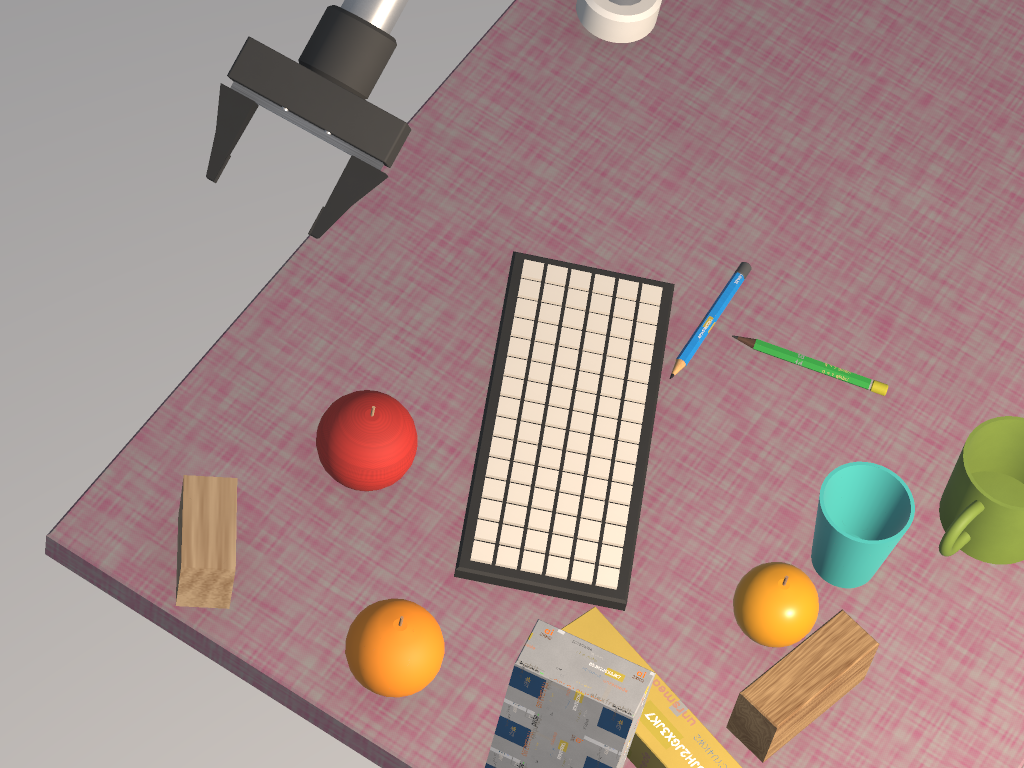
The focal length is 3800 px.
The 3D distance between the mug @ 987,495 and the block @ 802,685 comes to 22 cm.
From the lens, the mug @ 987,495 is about 285 cm away.
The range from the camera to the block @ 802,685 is 276 cm.
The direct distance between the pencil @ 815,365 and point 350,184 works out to 50 cm.
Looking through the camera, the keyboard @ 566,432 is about 290 cm away.
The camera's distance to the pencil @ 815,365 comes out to 298 cm.
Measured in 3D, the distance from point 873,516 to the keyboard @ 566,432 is 24 cm.
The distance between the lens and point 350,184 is 264 cm.
